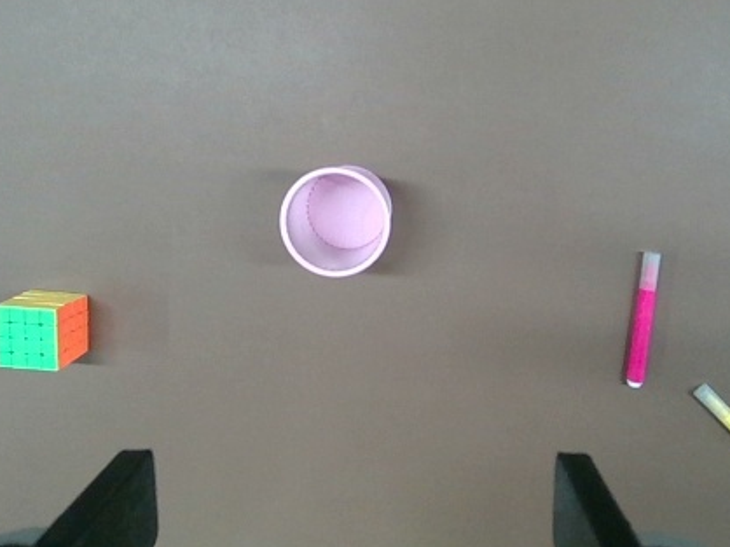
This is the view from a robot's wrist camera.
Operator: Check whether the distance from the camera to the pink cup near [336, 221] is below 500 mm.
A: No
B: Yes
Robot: A: No
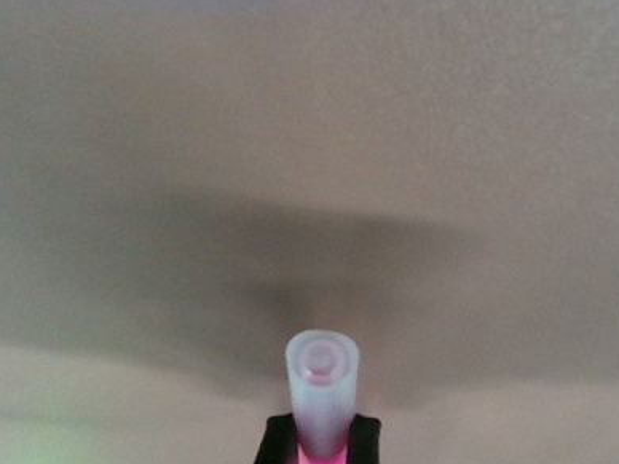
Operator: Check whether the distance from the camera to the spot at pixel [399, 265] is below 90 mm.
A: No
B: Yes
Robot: A: No
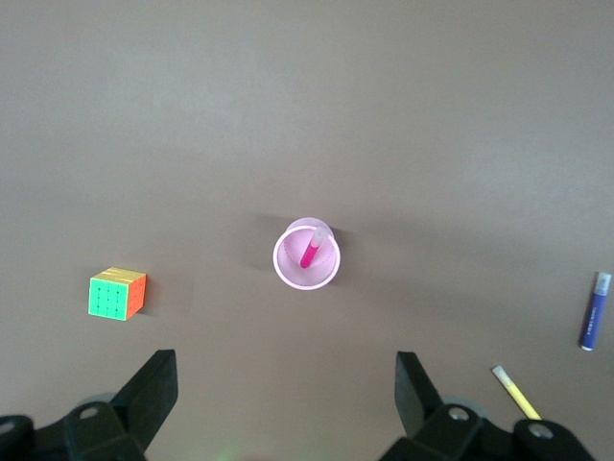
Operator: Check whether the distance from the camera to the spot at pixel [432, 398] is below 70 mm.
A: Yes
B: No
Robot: B: No
